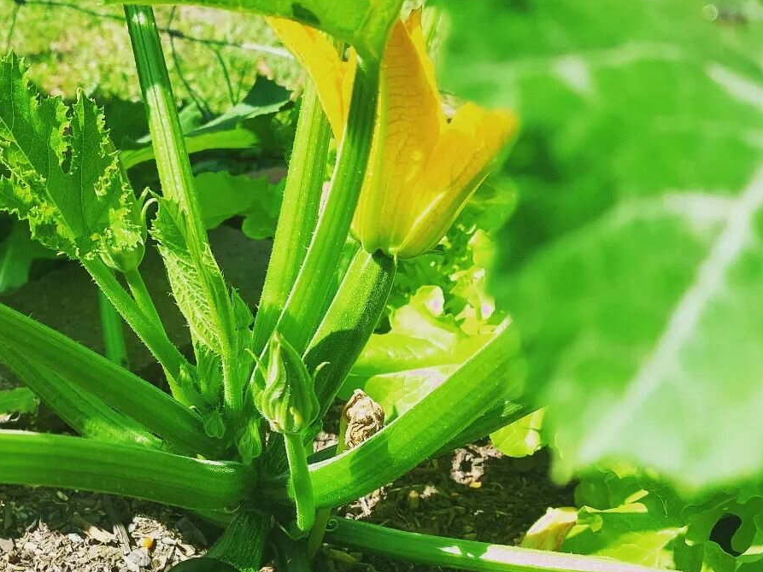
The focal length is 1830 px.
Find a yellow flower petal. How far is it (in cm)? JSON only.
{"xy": [404, 137], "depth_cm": 70.4}
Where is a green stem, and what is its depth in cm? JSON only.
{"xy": [160, 101], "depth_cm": 84.6}
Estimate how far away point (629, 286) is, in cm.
47.7
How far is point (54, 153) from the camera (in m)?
0.775
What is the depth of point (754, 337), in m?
0.476
